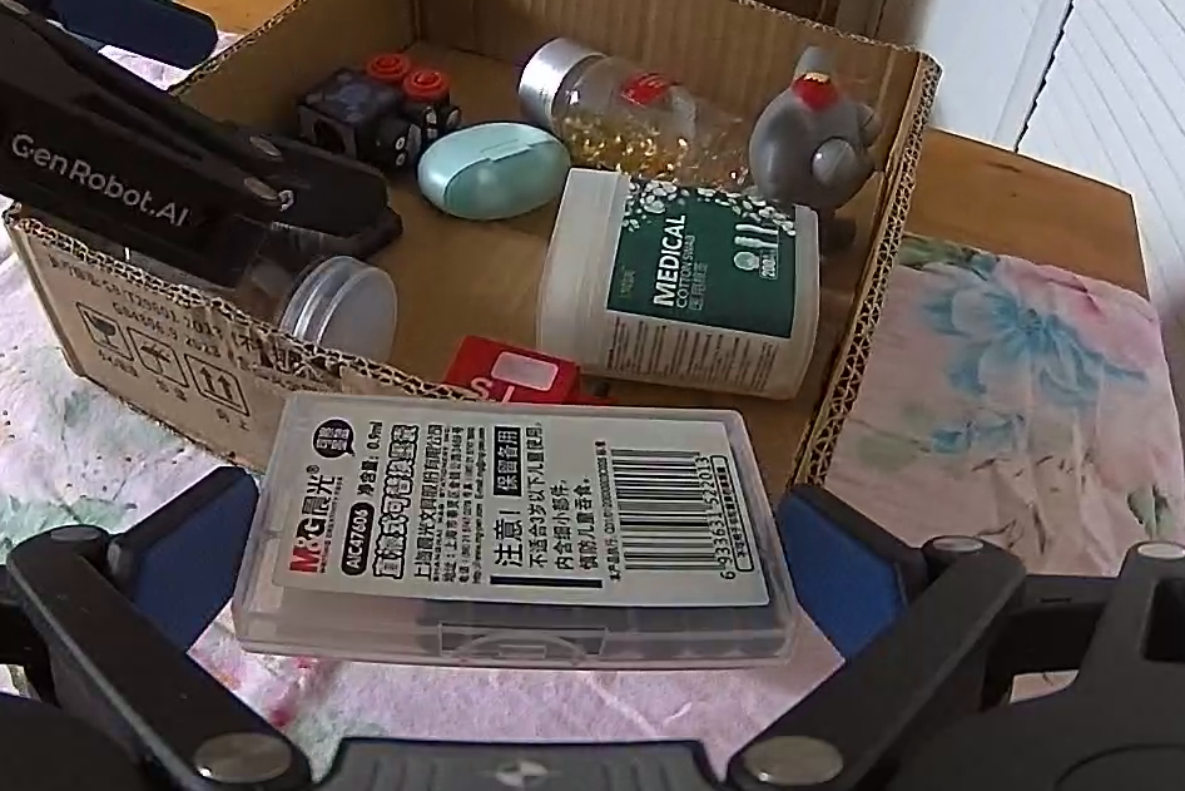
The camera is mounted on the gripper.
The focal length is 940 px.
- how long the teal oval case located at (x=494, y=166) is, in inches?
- 2.3 inches
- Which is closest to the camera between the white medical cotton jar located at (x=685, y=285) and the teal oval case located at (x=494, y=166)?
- the white medical cotton jar
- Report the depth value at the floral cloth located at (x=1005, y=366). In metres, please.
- 0.326 metres
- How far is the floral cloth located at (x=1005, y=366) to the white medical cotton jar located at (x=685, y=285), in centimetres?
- 15.2 centimetres
